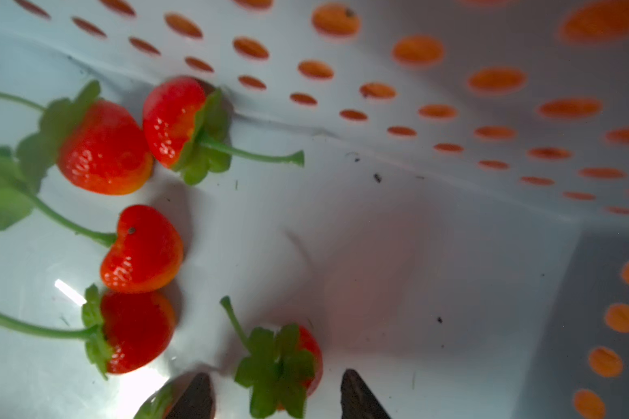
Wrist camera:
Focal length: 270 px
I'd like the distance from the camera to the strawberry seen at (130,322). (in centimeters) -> 8.8 cm
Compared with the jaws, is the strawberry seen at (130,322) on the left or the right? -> left
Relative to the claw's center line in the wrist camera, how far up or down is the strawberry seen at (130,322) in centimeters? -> 2.4 cm up
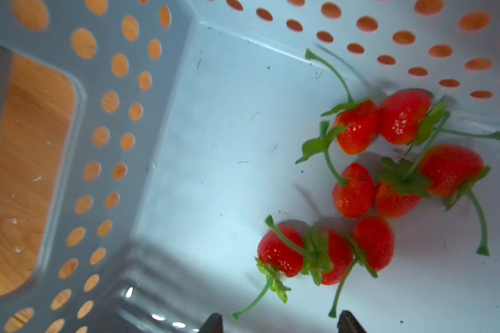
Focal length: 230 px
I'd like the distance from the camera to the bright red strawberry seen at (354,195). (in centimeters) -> 11.5 cm
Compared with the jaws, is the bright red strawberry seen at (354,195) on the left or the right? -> right
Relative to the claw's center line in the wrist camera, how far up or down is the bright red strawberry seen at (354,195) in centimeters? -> 3.8 cm up
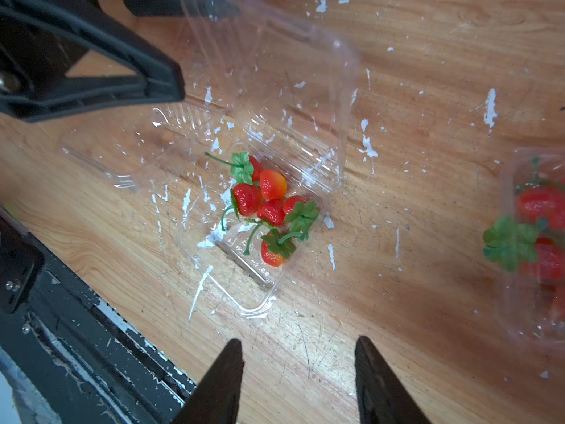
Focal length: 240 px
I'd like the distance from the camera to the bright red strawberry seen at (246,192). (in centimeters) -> 20.3 cm
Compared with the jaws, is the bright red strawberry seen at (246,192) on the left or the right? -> left
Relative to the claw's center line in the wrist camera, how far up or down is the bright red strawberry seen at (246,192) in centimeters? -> 1.2 cm up
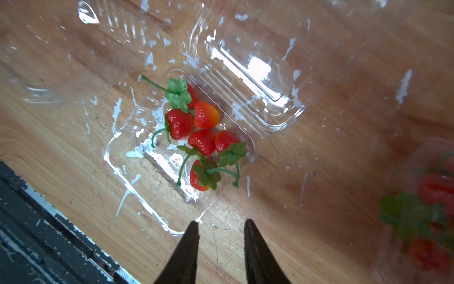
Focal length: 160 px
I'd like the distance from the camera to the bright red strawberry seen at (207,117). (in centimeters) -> 13.8 cm
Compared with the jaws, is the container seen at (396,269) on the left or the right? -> right
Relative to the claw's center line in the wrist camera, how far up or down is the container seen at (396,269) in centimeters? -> 7.1 cm down
